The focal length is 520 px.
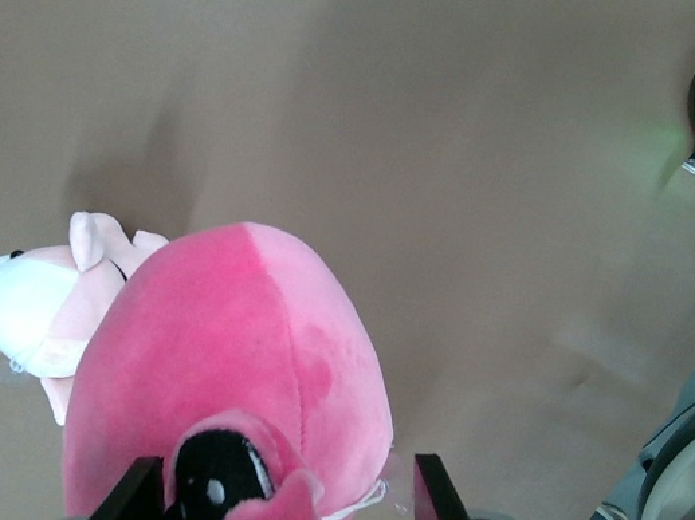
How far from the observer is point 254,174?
522mm

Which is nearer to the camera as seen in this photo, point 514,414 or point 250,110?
point 250,110

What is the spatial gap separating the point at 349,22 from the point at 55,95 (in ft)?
0.917

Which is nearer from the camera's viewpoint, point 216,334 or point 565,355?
point 216,334

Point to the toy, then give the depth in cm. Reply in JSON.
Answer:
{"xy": [240, 347], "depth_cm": 15.5}

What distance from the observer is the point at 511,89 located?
54.7 centimetres

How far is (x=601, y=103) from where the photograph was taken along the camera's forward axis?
1.871 feet

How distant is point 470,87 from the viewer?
537 millimetres

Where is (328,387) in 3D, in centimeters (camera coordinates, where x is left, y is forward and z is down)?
(0.6, 15.5, 3.9)

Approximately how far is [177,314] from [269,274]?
0.032 m

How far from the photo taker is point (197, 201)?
20.46 inches

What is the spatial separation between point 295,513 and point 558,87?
0.547 m

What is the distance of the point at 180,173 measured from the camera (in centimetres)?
50.8

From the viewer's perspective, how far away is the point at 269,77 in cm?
49.6

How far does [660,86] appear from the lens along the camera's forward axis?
57.7 cm

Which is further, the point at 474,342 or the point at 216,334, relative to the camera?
the point at 474,342

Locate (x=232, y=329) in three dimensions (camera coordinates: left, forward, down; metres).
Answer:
(0.036, 0.159, 0.021)

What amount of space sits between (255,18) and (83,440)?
42.5 cm
